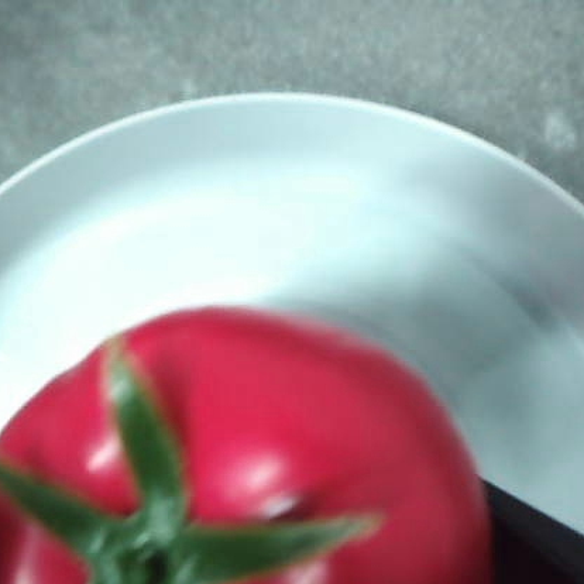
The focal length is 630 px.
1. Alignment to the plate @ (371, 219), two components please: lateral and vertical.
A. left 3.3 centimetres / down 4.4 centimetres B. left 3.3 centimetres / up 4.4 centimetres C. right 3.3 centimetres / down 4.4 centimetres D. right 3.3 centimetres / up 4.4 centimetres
D. right 3.3 centimetres / up 4.4 centimetres
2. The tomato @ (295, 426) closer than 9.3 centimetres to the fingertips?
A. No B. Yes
B. Yes
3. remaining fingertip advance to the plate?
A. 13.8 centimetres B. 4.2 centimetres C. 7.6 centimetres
B. 4.2 centimetres
